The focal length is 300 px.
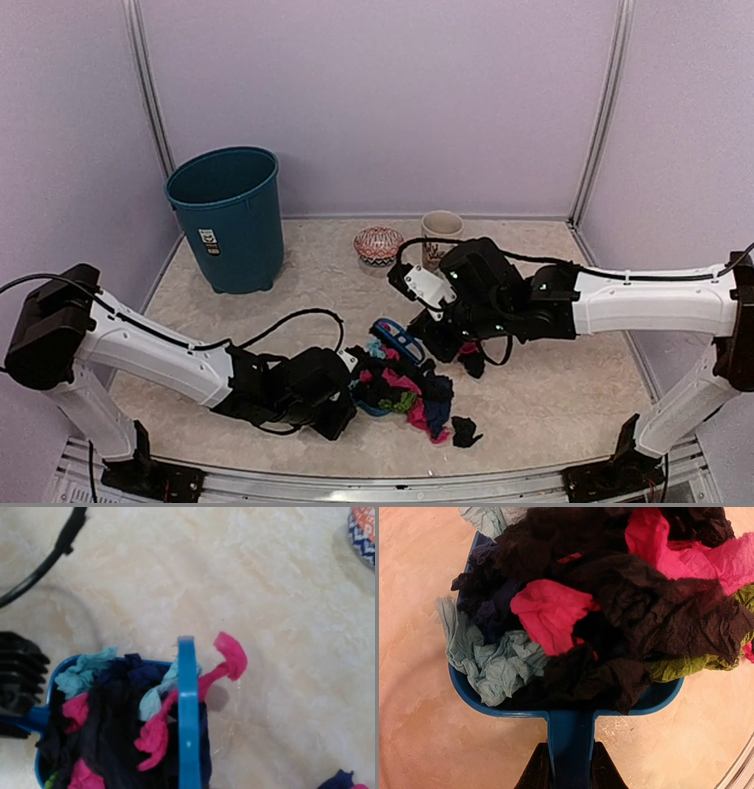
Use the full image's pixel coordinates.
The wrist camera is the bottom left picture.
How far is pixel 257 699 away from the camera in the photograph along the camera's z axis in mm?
255

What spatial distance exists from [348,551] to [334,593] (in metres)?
0.072

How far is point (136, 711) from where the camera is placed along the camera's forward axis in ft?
0.602

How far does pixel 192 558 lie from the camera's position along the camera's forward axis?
0.303 meters

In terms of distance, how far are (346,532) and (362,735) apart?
0.806ft

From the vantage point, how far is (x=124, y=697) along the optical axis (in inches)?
7.41

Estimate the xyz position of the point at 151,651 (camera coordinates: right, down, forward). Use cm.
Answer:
(-2.9, 0.3, 26.5)

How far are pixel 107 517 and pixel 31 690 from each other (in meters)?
0.257

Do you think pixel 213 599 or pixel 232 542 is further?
pixel 232 542

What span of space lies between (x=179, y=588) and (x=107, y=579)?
0.234ft

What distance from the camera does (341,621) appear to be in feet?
0.946

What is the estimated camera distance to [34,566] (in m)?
0.290

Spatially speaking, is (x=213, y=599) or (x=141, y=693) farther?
(x=213, y=599)

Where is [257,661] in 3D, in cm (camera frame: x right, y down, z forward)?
(6.6, 1.2, 26.8)

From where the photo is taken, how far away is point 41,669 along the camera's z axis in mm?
131

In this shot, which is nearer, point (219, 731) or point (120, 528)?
point (219, 731)

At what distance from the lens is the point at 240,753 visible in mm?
239
